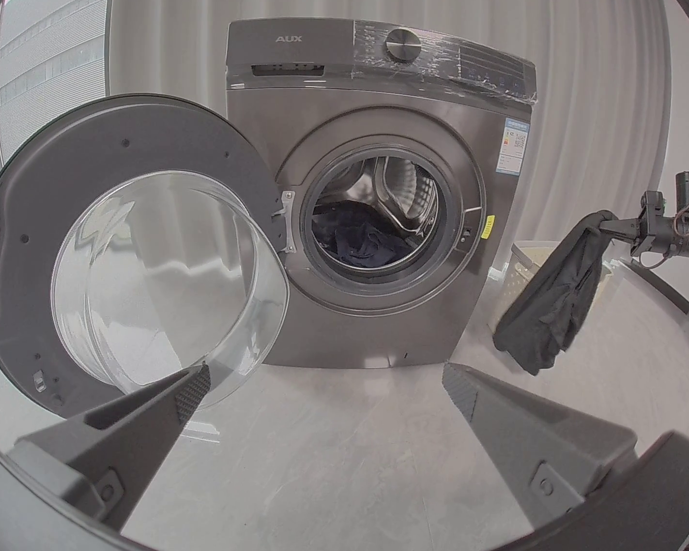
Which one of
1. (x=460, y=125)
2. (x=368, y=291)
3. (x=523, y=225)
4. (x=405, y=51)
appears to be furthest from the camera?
(x=523, y=225)

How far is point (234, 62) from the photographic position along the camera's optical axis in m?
0.285

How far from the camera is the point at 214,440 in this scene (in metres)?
0.516

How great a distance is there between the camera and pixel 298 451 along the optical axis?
53.7cm

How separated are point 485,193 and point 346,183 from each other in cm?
39.2

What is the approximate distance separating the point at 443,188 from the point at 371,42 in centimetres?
29.4

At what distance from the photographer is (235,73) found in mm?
304

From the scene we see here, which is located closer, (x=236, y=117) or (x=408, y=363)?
(x=236, y=117)

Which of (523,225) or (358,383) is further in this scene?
(523,225)

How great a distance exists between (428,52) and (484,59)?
11.2 centimetres

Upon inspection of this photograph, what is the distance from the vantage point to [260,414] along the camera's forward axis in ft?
1.978

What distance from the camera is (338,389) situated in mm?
698

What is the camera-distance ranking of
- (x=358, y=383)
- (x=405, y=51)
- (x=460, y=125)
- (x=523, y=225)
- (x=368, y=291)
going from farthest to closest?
(x=523, y=225)
(x=358, y=383)
(x=368, y=291)
(x=460, y=125)
(x=405, y=51)

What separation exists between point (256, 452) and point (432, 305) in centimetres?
55.7

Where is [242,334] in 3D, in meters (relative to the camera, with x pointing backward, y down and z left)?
(-0.362, 0.093, 0.153)

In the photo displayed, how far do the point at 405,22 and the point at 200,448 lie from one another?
1.456m

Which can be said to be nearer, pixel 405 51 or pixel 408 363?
pixel 405 51

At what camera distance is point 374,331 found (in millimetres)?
663

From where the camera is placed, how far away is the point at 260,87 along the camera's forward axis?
0.324 meters

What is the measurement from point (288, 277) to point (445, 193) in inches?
14.67

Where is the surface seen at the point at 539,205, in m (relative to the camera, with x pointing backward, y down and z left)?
(-1.070, -0.319, -0.996)

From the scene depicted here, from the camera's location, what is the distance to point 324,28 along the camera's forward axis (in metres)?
0.278

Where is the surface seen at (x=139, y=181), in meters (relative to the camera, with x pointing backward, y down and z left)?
(-0.189, -0.089, 0.204)
